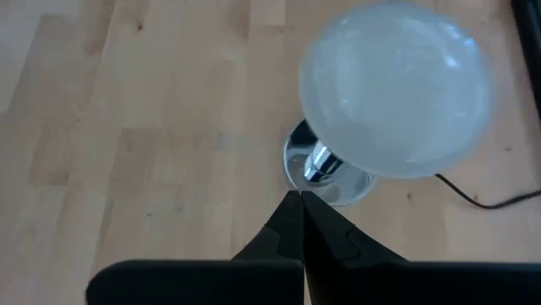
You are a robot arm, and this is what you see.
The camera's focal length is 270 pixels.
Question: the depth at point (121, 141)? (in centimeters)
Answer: Approximately 29.2 centimeters.

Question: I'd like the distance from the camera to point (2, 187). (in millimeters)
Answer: Somewhere near 275 millimeters.

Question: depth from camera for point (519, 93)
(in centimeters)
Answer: It's roughly 32.4 centimeters from the lens.

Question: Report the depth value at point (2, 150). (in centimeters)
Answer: Estimated at 28.5 centimeters.

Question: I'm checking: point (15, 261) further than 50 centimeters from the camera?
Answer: Nope

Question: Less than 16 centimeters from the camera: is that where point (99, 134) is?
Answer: Nope

